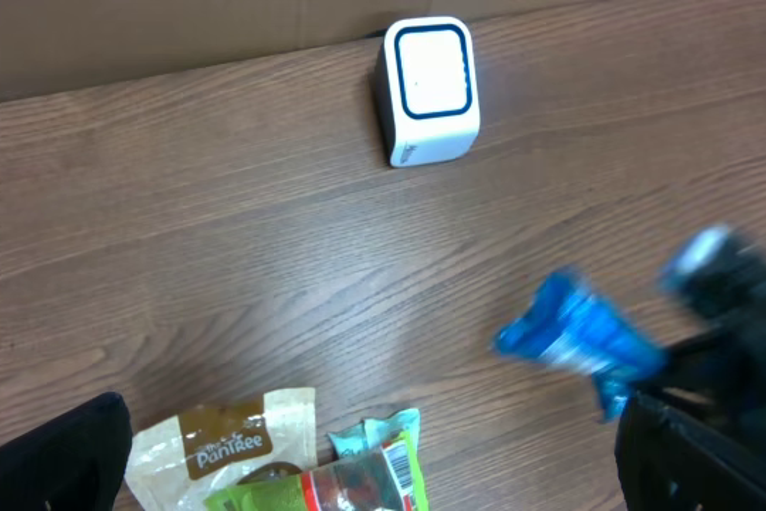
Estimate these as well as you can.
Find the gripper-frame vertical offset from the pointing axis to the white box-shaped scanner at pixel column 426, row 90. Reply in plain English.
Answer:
Aligning the fingers with the white box-shaped scanner at pixel column 426, row 90, as seen in the wrist camera, takes a vertical move of 21 mm up.
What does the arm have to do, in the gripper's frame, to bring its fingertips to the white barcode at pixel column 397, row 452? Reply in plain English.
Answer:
Reaching the white barcode at pixel column 397, row 452 means the fingers travel 26 mm to the right, 242 mm down and 201 mm forward.
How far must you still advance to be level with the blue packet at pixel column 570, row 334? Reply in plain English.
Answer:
The remaining forward travel before the fingers are even with the blue packet at pixel column 570, row 334 is 168 mm.
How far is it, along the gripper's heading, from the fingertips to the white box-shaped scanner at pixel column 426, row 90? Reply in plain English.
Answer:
Looking down the gripper's axis, the fingertips are behind the white box-shaped scanner at pixel column 426, row 90 by 395 mm.
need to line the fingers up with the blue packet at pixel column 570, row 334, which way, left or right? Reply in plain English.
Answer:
The blue packet at pixel column 570, row 334 is positioned to the gripper's right.
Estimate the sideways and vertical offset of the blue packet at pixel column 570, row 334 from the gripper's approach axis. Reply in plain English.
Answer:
To line the gripper up with the blue packet at pixel column 570, row 334 in its own frame, it should move 129 mm to the right and 99 mm down.
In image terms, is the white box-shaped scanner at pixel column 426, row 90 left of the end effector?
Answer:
No.
